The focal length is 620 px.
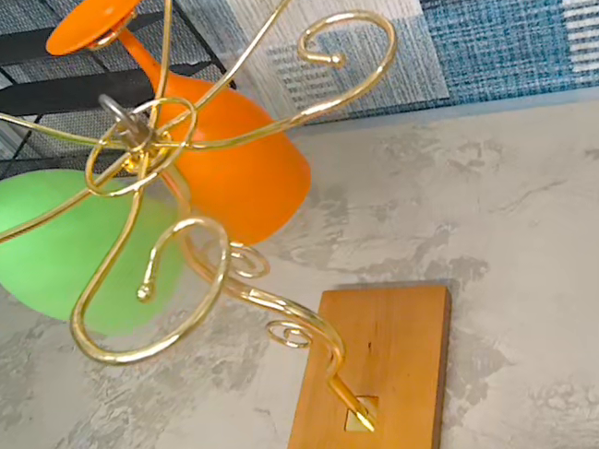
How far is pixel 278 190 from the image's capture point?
1.419 ft

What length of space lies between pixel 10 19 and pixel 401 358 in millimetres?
620

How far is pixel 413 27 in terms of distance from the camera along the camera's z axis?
0.65 meters

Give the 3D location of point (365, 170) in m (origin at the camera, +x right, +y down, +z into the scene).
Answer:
(0.078, -0.059, 0.686)

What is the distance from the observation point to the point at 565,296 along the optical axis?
50.1cm

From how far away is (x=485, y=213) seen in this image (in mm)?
582

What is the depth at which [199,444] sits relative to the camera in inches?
23.21

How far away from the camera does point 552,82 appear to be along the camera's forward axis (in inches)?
25.50

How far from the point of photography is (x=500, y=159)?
0.61 m

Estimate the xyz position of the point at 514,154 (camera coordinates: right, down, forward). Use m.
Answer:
(0.220, -0.068, 0.605)

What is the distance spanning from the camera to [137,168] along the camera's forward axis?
297 millimetres

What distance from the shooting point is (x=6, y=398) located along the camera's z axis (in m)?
0.74

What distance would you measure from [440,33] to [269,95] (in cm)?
23.9

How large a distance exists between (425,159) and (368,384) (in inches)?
9.60

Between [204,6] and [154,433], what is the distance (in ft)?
1.38

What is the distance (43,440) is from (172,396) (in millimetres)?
144

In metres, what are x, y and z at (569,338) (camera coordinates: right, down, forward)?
(0.217, 0.084, 0.482)
